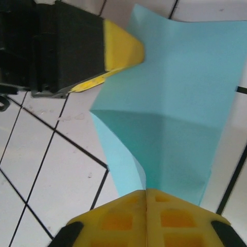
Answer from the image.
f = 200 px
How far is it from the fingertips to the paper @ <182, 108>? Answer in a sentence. The separation between the fingertips and the paper @ <182, 108> measures 8.6 centimeters.
